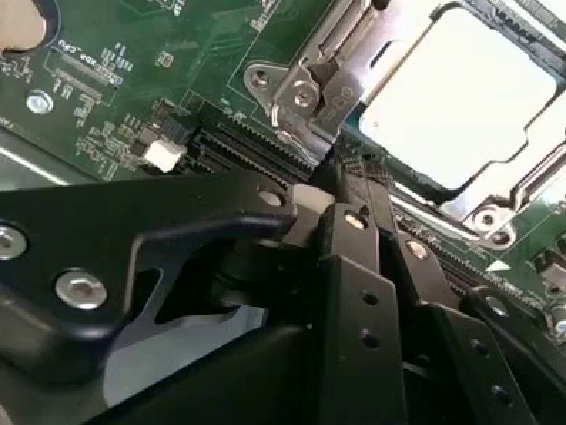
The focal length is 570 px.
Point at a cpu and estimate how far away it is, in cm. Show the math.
Location: (456, 101)
Opposite edges: (411, 168), (511, 41)
Apparent span = sqrt((511 - 411)^2 + (168 - 41)^2) = 162 px
Physical span: about 4.3 cm
Distance from the camera = focal length * physical span / apparent span = 570 * 4.3 / 162 = 15.1 cm
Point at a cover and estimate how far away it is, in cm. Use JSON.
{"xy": [328, 59], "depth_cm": 15.3}
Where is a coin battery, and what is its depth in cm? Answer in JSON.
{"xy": [3, 12], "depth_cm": 15.2}
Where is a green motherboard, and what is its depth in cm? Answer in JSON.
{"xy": [143, 59], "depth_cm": 16.3}
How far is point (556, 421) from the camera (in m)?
0.097
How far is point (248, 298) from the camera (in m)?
0.110
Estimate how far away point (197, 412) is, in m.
0.066
